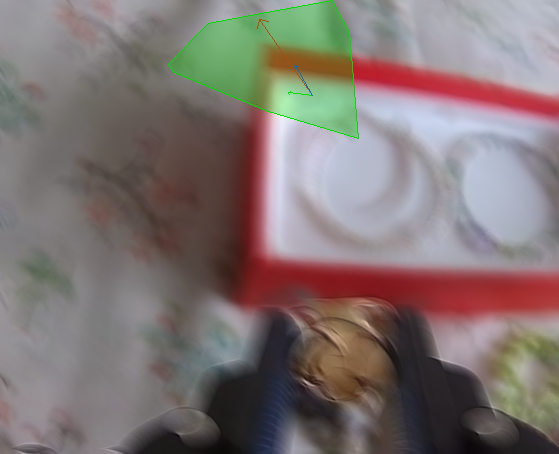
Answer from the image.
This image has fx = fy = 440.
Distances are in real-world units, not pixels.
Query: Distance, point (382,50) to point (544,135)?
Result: 10.6 cm
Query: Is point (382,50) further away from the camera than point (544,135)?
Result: yes
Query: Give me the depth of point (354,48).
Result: 28.2 cm
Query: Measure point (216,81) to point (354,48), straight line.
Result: 8.5 cm
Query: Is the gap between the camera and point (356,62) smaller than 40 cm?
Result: yes
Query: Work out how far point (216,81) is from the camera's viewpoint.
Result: 25.2 cm
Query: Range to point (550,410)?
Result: 21.9 cm
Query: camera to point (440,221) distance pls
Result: 21.0 cm
